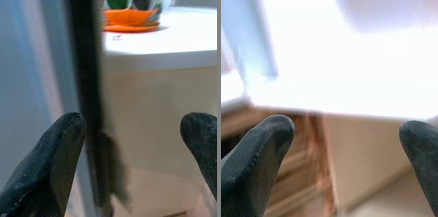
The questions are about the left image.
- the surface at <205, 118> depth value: 8.1 cm
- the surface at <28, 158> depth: 6.5 cm
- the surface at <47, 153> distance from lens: 6.4 cm
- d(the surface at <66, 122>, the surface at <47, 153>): 2.2 cm
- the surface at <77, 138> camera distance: 9.0 cm
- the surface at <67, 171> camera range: 7.5 cm
